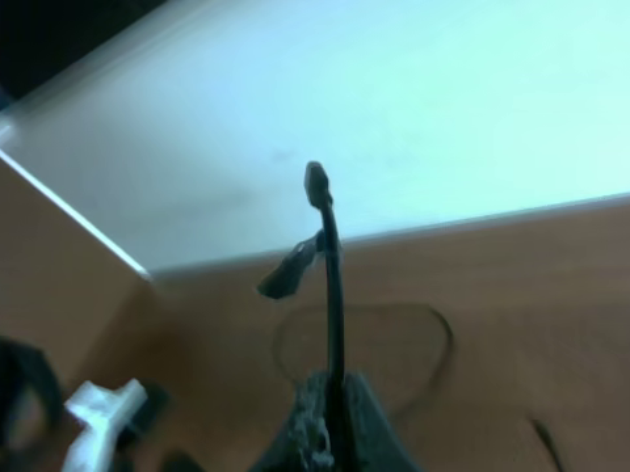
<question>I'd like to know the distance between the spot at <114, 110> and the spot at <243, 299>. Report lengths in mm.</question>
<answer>Straight-line distance, the spot at <114, 110> to the spot at <243, 299>: 339 millimetres.</answer>
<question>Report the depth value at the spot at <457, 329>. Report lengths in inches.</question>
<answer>The camera sees the spot at <457, 329> at a depth of 18.1 inches.</answer>
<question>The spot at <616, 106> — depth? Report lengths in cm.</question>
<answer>The estimated depth of the spot at <616, 106> from the camera is 40.5 centimetres.</answer>
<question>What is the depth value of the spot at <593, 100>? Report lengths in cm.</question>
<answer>The camera is separated from the spot at <593, 100> by 40.8 centimetres.</answer>
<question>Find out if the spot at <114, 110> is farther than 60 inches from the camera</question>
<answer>no</answer>
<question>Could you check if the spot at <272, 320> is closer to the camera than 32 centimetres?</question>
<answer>no</answer>
